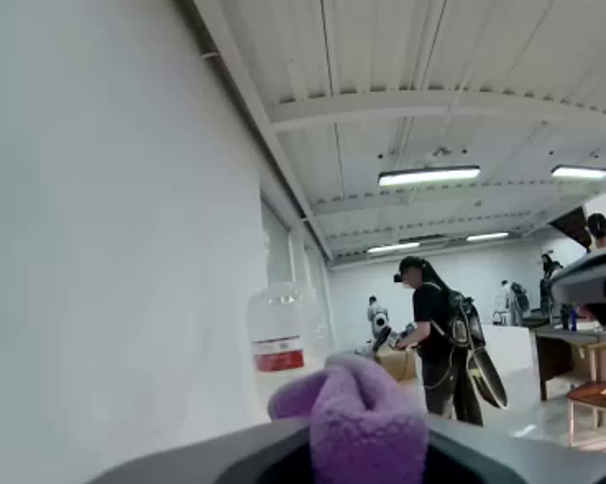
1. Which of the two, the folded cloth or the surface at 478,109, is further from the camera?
surface at 478,109
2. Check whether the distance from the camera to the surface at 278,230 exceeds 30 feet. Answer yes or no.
No
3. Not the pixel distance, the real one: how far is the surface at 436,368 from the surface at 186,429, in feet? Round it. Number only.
5
